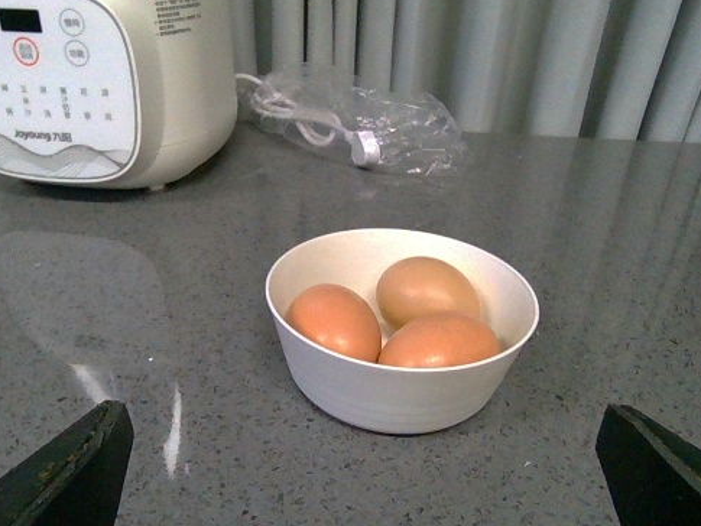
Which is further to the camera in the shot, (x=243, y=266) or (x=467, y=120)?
(x=467, y=120)

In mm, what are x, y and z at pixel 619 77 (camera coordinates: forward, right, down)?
(658, 292, -202)

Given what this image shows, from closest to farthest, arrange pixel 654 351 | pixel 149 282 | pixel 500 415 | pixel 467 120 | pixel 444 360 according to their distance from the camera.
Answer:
1. pixel 444 360
2. pixel 500 415
3. pixel 654 351
4. pixel 149 282
5. pixel 467 120

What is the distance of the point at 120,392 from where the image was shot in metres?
0.252

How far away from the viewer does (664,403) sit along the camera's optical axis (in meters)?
0.270

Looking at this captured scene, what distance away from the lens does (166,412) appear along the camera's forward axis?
24.2 cm

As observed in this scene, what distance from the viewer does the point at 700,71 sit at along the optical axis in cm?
63.7

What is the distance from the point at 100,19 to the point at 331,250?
225 millimetres

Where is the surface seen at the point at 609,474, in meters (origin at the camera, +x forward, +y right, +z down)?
(0.100, 0.044, 0.036)

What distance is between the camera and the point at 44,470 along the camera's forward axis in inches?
2.93

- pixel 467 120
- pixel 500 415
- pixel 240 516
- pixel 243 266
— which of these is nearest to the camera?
pixel 240 516

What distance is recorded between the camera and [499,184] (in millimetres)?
523

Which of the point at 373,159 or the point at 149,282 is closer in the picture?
the point at 149,282

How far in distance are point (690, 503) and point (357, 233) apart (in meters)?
0.231

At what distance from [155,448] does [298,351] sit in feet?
0.230

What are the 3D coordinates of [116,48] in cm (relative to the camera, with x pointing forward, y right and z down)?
(37.3, -15.4, -14.1)

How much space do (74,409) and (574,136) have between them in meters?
0.619

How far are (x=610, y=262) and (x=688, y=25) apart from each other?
1.211 feet

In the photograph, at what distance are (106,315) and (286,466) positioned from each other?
0.146 metres

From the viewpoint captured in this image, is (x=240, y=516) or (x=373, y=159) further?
(x=373, y=159)

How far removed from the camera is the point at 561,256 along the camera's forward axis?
1.316ft

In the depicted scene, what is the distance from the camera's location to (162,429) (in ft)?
0.766

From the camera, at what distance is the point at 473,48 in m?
0.643
